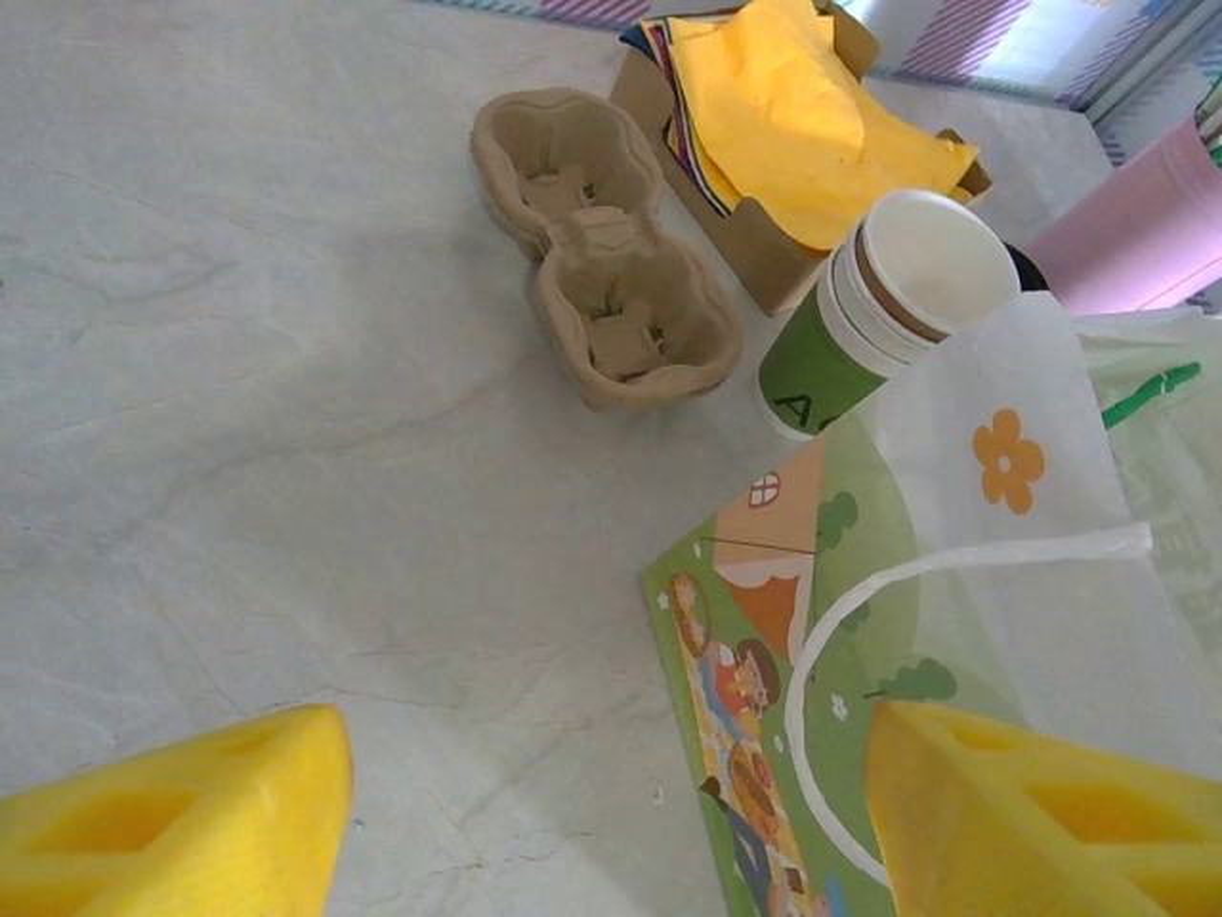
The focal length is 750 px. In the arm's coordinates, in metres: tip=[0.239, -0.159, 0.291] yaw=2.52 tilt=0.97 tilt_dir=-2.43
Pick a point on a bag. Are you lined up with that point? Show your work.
Bag: pixel (969, 478)
Going straight down, the gripper lands at: (399, 820)
Offset right in the picture: about 0.118 m
Offset up in the picture: about 0.075 m
Picture right, in the arm's axes = (cos(yaw), sin(yaw)) = (cos(2.52), sin(2.52)) = (-0.813, 0.582)
Picture up, in the arm's axes = (-sin(yaw), cos(yaw)) = (-0.582, -0.813)
Move = offset right * picture right + offset up * picture up = 0.118 * (-0.813, 0.582) + 0.075 * (-0.582, -0.813) = (-0.140, 0.008) m
Goal = tip + move = (0.239, -0.159) + (-0.140, 0.008) = (0.099, -0.151) m
Distance to move = sqrt((-0.140)^2 + 0.008^2) = 0.140 m
Lined up (within 0.02 m)? 0.140 >= 0.02, so no
